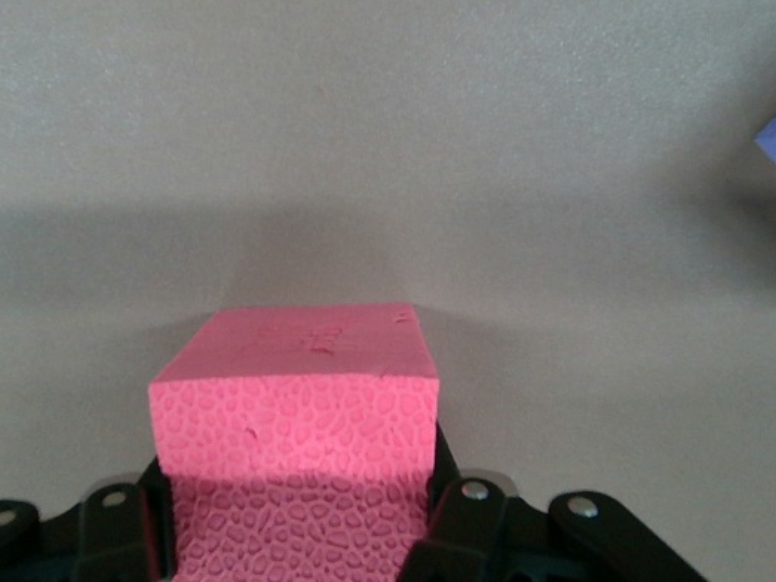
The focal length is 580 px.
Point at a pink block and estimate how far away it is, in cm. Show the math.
Pixel: (296, 412)
Endpoints: (156, 442), (433, 442)
Size in the image = 433 − 156 = 277 px
Real size ≈ 5.8 cm
Depth = focal length × real size ÷ size in the image = 580 × 5.8 ÷ 277 = 12.1 cm
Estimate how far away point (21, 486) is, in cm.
18.9
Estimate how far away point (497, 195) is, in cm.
17.2
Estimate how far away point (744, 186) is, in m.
0.170
